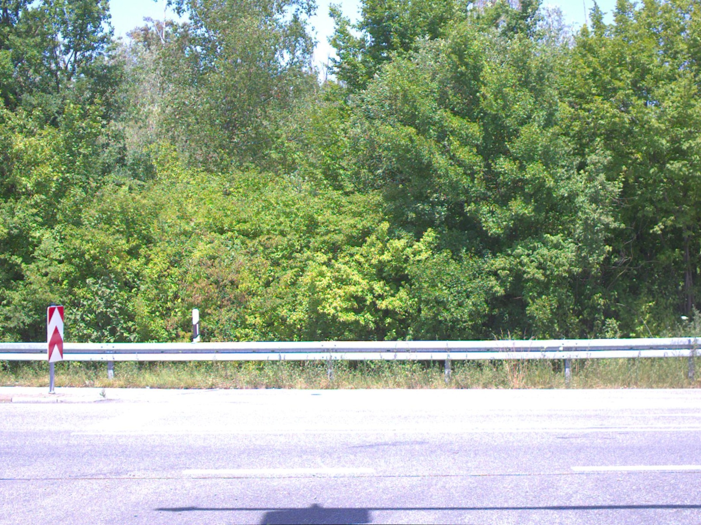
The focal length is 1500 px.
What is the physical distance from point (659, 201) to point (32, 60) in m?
17.6

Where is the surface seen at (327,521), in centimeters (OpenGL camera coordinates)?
(-13, -153, -890)

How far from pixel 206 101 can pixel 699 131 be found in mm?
16185

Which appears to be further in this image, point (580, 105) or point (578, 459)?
point (580, 105)

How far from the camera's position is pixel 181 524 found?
29.3 ft

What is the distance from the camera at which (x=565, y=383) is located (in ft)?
80.5

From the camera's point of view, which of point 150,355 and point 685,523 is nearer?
point 685,523

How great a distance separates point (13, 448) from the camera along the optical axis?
13.3 metres

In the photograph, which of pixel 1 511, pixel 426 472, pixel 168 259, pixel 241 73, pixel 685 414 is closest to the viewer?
pixel 1 511

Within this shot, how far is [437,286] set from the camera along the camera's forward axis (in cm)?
2622

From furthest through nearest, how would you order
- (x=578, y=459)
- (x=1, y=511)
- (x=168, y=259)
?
(x=168, y=259) → (x=578, y=459) → (x=1, y=511)

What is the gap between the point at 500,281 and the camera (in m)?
26.7

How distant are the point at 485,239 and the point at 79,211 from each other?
8019 mm

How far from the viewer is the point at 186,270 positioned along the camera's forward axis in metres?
29.1

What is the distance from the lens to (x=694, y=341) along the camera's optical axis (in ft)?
80.3

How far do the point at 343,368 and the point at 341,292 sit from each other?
2317mm

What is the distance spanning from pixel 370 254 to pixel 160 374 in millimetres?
4484

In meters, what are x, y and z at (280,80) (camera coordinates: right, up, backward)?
(-1.72, 4.44, -36.85)

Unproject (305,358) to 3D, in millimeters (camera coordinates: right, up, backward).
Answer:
(-766, -1611, -25307)

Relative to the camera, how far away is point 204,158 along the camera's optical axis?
3797cm

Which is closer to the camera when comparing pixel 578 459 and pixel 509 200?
pixel 578 459

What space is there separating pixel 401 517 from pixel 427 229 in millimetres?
18365

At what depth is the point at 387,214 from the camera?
92.7 feet
